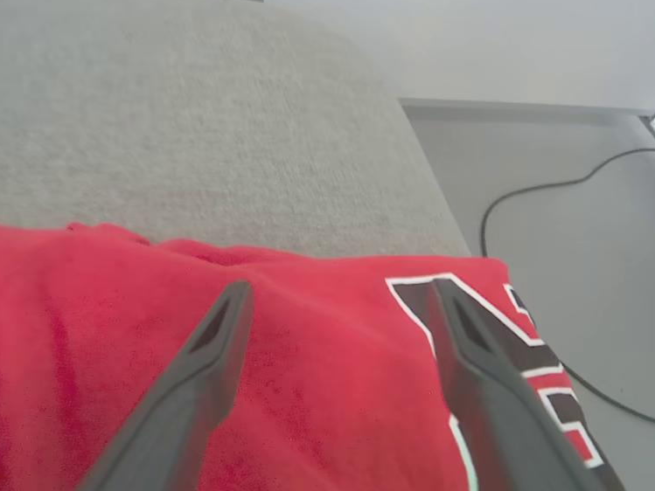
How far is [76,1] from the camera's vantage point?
0.268 metres

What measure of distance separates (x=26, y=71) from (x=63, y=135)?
0.056 m

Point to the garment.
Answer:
[35, 360]

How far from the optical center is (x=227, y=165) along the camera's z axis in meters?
0.223

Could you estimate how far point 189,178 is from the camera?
21.4 cm

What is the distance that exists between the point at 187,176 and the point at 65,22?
0.472 feet

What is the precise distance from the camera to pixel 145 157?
0.698ft

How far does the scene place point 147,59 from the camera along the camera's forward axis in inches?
9.94

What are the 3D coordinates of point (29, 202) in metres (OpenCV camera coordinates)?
(-0.127, -0.018, 0.182)

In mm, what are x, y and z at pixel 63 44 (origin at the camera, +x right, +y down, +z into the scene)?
(-154, -117, 243)

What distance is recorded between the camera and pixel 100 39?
25.2 cm

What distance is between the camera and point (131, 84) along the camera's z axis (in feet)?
0.780

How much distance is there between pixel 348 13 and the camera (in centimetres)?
60.6
